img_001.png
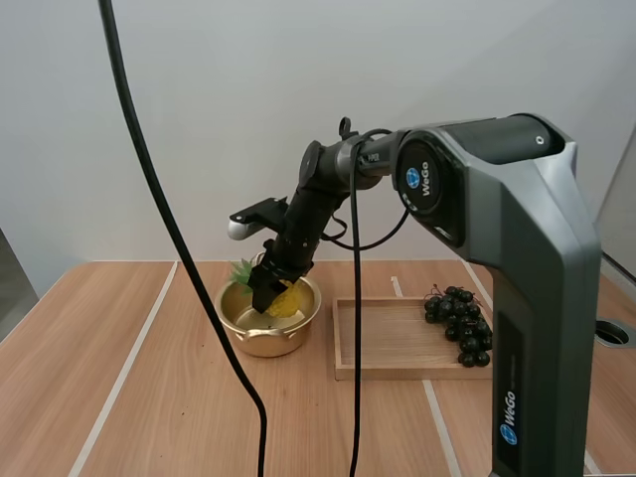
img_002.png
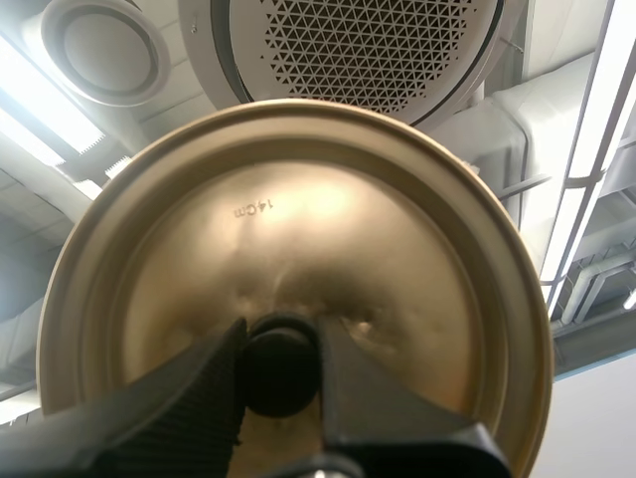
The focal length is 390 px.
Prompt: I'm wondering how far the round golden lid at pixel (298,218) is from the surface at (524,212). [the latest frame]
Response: Looks like 2.58 metres.

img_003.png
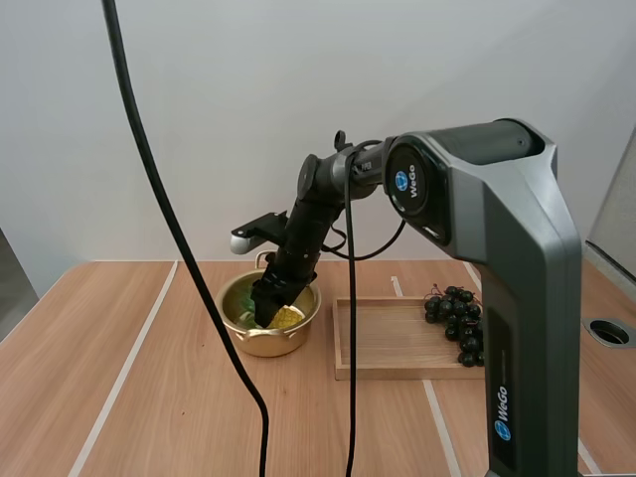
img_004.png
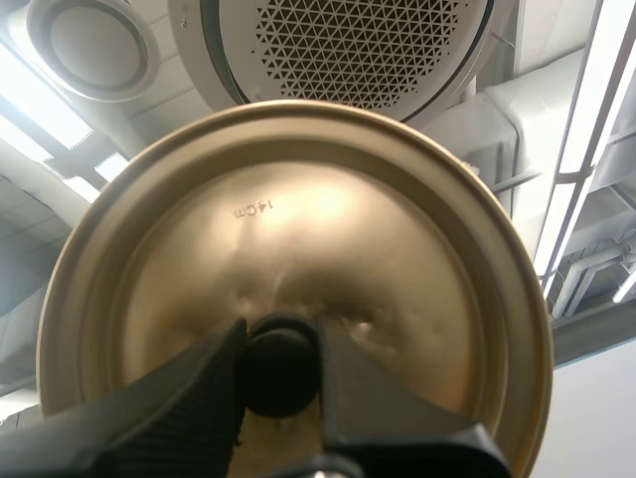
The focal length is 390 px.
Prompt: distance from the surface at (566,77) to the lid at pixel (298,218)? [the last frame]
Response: Just about 2.31 metres.

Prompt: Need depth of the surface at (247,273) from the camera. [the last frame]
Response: 0.14 metres.

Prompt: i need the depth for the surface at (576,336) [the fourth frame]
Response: Close to 5.03 metres.

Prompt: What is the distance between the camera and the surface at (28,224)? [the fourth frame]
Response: I'd say 2.21 metres.

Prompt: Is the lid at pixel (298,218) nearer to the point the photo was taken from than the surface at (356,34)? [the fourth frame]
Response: Yes.

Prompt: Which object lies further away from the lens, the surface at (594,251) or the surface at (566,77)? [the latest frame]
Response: My answer is the surface at (594,251).

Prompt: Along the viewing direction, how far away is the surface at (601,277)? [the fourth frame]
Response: Its depth is about 4.31 metres.

